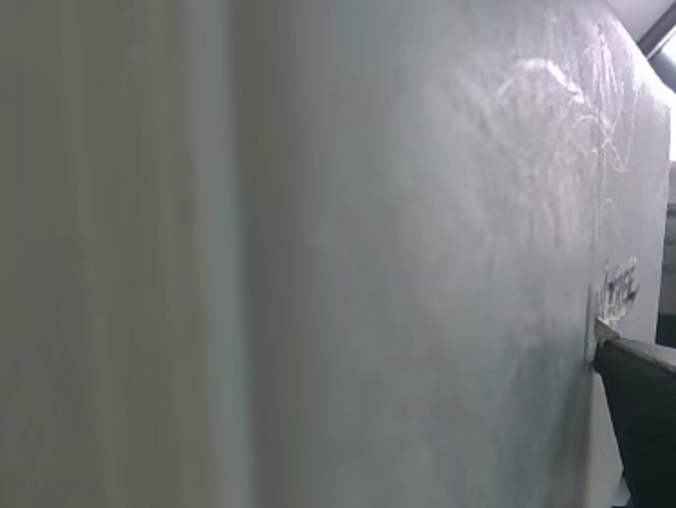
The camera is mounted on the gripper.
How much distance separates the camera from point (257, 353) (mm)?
about 52 mm
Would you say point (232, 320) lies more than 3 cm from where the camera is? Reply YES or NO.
YES
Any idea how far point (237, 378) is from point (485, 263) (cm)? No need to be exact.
about 3 cm
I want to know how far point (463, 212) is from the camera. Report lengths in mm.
about 71 mm
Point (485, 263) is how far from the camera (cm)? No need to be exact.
about 7 cm
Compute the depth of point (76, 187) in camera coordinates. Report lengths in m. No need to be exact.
about 0.05 m
